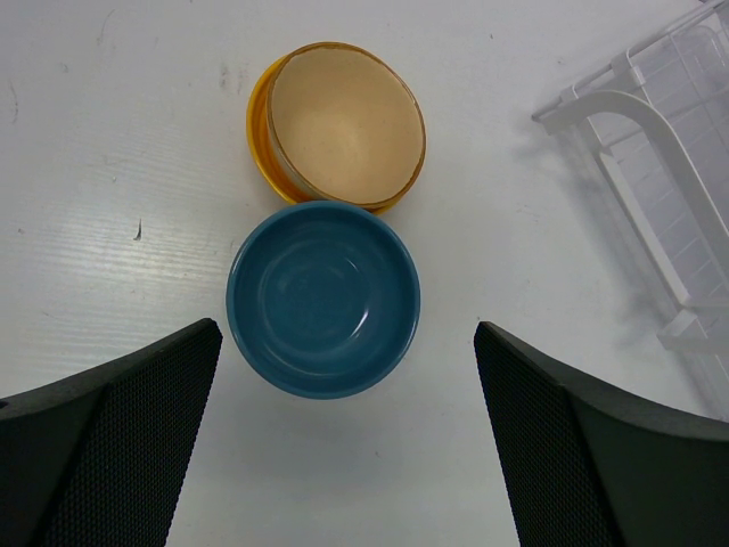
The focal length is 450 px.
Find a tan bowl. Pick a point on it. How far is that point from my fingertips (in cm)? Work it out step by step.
Where the fingertips would meet: pixel (345, 329), depth ≈ 14.9 cm
Tan bowl: pixel (345, 124), depth ≈ 34.2 cm
Ahead = object depth − fingertip depth = 34.2 − 14.9 = 19.3 cm
Right of the fingertips ≈ -0.7 cm
Down from the fingertips ≈ -13.4 cm
Distance = √(ahead² + right² + down²) = √(19.3² + (-0.7)² + (-13.4)²) = 23.5 cm
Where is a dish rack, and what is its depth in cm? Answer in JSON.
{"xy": [649, 114], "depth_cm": 28.0}
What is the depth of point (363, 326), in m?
0.302
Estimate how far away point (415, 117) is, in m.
0.313
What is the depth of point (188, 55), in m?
0.331
